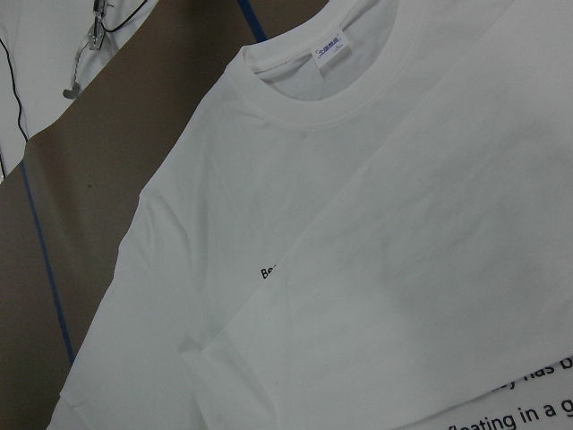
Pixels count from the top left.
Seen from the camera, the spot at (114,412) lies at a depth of 0.454 metres.
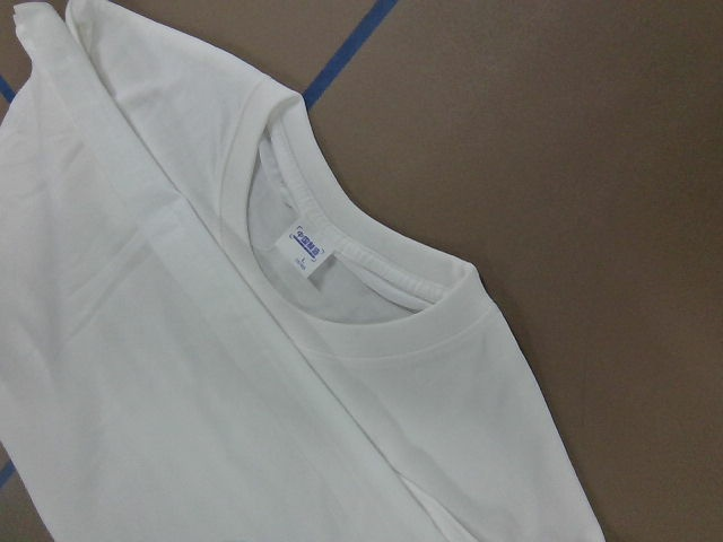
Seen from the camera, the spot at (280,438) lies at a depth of 0.319 metres.
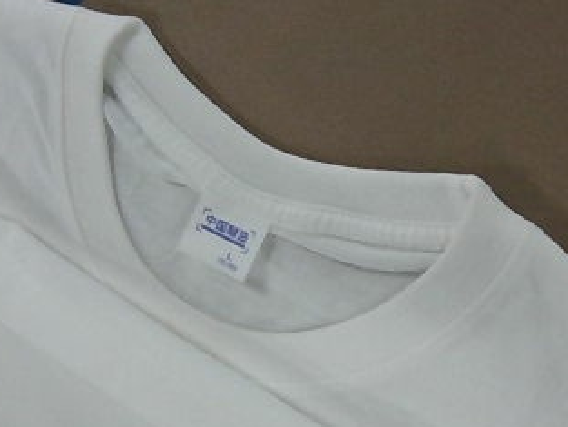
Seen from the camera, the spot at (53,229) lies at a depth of 0.357 metres.
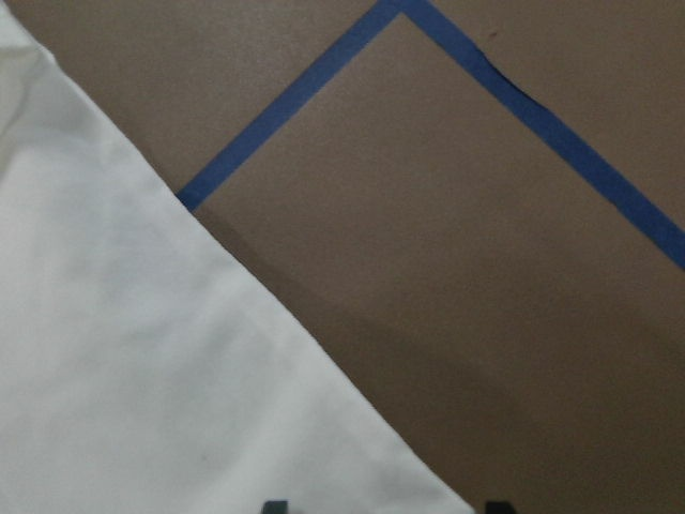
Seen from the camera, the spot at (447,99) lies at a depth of 0.186 metres.
